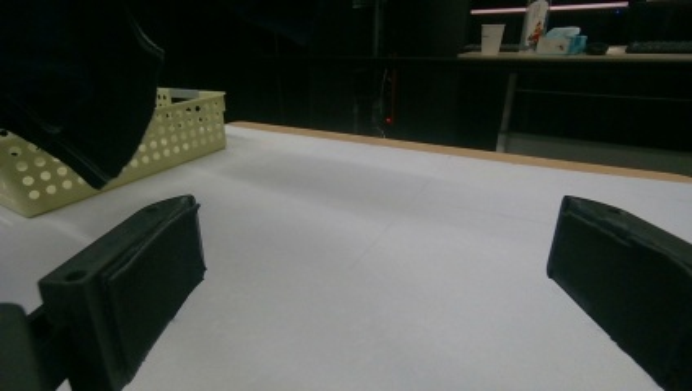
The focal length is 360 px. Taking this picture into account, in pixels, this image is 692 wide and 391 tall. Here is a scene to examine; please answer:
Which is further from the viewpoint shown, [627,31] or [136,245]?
[627,31]

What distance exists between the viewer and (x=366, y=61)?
1222mm

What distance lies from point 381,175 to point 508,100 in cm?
134.8

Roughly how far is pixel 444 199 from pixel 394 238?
0.094m

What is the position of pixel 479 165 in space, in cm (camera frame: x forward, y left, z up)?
(45.3, -17.1, 3.8)

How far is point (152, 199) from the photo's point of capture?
0.389 m

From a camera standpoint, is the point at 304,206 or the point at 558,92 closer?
the point at 304,206

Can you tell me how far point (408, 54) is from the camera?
1539 mm

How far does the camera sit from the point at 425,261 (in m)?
0.272

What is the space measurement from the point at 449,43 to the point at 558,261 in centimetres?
153.1

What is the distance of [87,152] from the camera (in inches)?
10.79

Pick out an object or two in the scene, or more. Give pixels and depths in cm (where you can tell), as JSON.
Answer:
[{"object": "dark cloth", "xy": [74, 82]}, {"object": "basket", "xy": [175, 123], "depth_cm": 47.0}]

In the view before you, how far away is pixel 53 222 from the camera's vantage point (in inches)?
13.71

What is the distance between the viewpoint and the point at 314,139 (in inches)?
23.06

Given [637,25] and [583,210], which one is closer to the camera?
[583,210]

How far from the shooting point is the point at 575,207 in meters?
0.080

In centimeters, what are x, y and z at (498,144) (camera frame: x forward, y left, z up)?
(163.6, -70.8, 23.7)

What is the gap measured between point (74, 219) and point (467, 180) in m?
0.420
